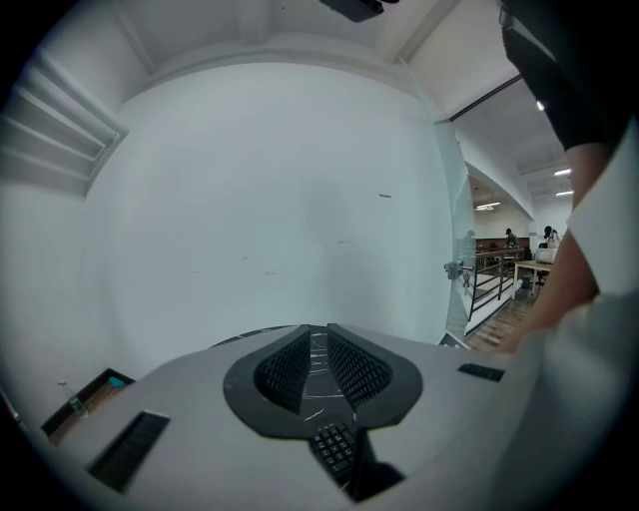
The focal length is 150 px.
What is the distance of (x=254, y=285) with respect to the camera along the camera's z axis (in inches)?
27.47

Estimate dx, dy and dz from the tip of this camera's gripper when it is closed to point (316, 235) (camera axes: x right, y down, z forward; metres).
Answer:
(-0.011, -0.144, 0.633)

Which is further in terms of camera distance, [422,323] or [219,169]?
[422,323]

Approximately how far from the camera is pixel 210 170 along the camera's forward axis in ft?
2.003

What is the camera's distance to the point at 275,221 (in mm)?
700

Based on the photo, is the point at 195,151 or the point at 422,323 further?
the point at 422,323

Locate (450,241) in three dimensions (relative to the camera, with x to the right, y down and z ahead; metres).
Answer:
(1.038, -0.094, 0.939)

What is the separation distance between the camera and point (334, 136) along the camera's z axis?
0.721 metres

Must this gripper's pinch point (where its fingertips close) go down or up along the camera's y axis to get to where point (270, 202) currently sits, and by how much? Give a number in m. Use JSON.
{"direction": "up", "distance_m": 0.300}

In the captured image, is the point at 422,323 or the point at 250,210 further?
the point at 422,323

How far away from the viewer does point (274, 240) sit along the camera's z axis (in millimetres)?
705

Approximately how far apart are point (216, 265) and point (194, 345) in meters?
0.515

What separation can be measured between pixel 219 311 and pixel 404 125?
5.520 feet

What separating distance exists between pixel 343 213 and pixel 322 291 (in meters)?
0.425

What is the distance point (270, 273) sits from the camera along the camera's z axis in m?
0.711

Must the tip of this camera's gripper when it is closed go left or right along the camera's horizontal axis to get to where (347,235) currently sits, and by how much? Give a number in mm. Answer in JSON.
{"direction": "right", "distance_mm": 156}

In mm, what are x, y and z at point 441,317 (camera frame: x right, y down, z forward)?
(1018, 528, 963)

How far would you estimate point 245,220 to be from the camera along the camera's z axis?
671 mm

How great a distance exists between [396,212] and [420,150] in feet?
1.878

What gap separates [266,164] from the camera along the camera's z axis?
667mm

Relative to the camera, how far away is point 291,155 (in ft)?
2.256

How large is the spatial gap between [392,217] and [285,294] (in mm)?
745

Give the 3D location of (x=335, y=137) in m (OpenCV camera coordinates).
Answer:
(0.109, -0.654, 0.723)

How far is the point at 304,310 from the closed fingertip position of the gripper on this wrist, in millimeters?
691

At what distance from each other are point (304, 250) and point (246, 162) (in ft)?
1.752
